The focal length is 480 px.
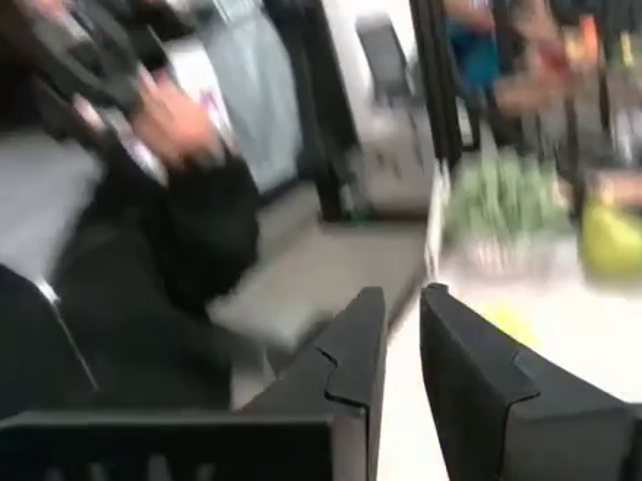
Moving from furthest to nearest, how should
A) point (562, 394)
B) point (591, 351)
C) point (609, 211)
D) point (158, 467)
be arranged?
point (609, 211) → point (591, 351) → point (562, 394) → point (158, 467)

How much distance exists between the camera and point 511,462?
0.061m

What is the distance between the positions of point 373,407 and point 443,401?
1.37 inches

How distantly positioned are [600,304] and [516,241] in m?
0.140

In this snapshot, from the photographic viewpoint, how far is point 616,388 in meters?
0.372

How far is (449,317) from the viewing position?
0.288 ft

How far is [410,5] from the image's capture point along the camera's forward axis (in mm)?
643

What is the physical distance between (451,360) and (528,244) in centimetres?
56.3

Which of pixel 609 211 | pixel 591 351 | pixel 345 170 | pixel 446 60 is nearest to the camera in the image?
pixel 591 351

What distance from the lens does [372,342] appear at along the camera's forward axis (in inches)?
3.02

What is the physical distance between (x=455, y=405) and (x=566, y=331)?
422 mm

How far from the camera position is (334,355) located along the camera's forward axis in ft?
0.239

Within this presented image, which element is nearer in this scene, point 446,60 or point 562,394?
point 562,394

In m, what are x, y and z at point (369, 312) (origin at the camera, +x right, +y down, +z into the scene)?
(0.009, 0.014, 0.090)

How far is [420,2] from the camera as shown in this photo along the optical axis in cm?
61.9

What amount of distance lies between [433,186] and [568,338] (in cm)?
28.3

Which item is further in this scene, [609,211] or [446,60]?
[446,60]

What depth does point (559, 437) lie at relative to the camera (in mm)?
49

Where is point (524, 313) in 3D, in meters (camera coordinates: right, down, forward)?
(0.214, 0.077, 0.483)

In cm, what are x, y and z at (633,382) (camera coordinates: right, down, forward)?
(26.0, 11.8, 37.2)

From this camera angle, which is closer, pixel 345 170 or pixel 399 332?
pixel 399 332

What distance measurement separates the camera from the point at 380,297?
0.098m

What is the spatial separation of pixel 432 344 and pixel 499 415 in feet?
0.107
